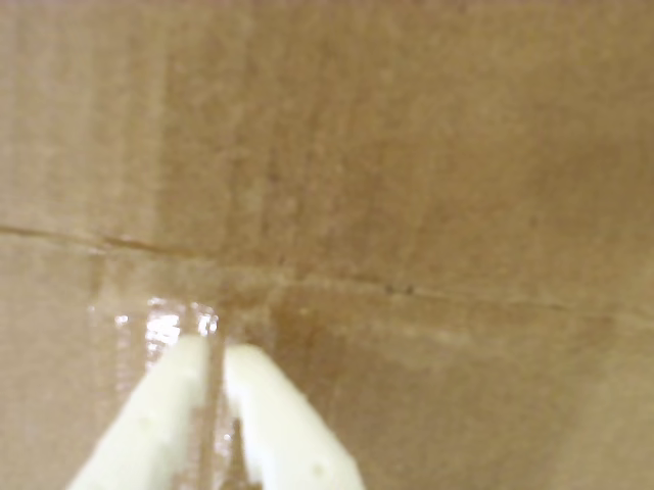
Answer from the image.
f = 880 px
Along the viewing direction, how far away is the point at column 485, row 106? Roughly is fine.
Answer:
Roughly 13 cm
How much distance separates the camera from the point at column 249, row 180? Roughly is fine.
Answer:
Roughly 13 cm
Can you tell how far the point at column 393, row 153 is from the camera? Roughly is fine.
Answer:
Roughly 13 cm
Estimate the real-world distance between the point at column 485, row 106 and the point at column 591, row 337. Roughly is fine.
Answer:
Roughly 4 cm
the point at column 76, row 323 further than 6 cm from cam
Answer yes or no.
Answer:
Yes
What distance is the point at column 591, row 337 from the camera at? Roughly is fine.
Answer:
Roughly 14 cm
